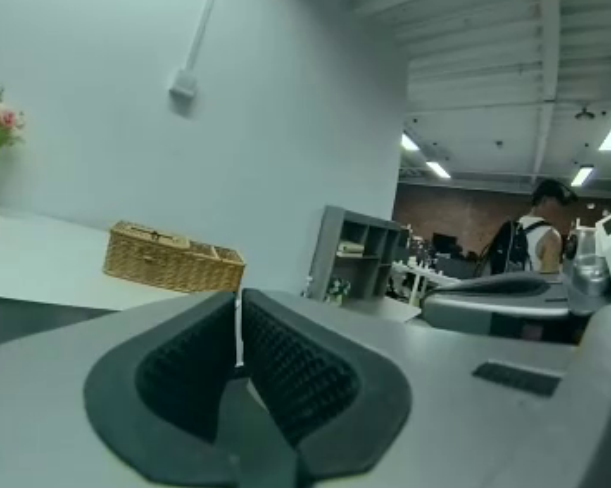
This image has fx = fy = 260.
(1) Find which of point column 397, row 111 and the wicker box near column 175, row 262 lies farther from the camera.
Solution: Point column 397, row 111.
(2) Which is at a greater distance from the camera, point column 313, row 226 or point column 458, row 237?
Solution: Point column 458, row 237.
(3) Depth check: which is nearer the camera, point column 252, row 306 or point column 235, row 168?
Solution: Point column 252, row 306.
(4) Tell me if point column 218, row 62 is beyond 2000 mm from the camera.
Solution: No.
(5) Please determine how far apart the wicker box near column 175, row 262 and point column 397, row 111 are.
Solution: 2381 mm.
